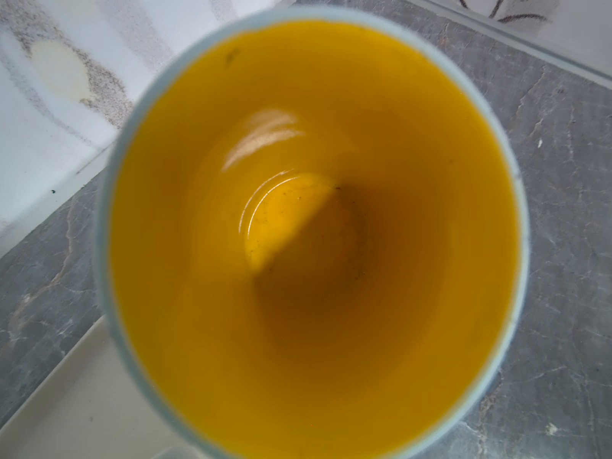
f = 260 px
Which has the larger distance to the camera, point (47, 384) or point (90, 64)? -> point (90, 64)
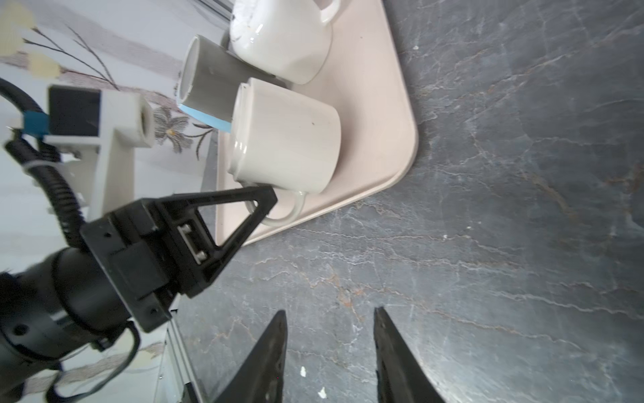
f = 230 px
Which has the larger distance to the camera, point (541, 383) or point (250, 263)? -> point (250, 263)
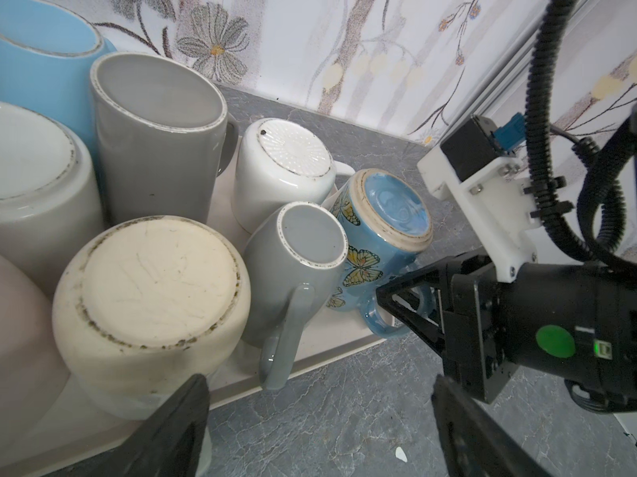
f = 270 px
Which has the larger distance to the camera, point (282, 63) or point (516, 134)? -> point (282, 63)
